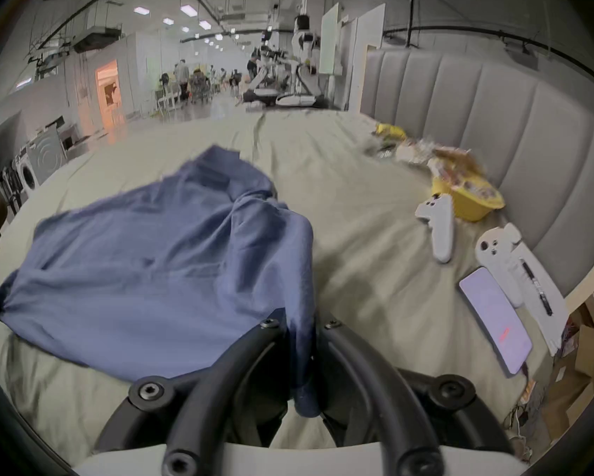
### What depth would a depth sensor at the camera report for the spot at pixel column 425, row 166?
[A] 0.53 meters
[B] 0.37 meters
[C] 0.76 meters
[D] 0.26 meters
B

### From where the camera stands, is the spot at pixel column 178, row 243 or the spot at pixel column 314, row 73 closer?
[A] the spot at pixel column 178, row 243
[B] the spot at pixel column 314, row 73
A

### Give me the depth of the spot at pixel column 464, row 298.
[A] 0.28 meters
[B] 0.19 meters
B

